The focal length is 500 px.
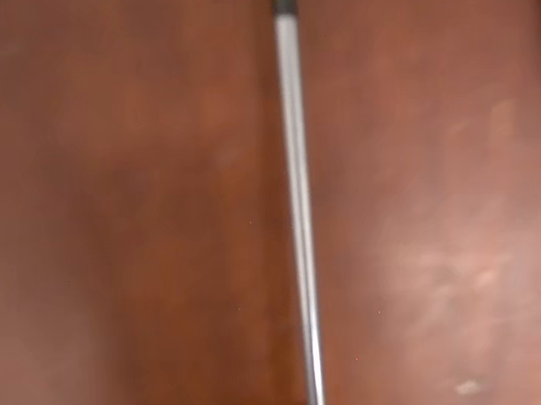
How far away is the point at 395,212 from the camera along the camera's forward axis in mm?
75

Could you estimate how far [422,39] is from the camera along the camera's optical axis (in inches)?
2.75

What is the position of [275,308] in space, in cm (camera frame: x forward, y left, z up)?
(7.8, -0.1, -1.6)

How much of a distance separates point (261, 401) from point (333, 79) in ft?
0.160

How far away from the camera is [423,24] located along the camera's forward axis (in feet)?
0.228

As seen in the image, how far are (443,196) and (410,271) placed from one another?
12mm

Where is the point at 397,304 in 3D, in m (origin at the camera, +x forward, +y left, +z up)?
(0.078, -0.021, -0.016)

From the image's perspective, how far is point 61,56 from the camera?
0.071 meters

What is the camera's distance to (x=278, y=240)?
0.076 meters

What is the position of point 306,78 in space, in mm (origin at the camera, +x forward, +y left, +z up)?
(71, -5, 15)

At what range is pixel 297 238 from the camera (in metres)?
0.071

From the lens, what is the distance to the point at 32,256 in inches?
3.01

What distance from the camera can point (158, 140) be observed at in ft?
0.240

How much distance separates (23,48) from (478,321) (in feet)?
0.243

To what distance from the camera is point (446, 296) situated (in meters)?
0.077

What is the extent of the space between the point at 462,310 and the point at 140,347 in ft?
0.171
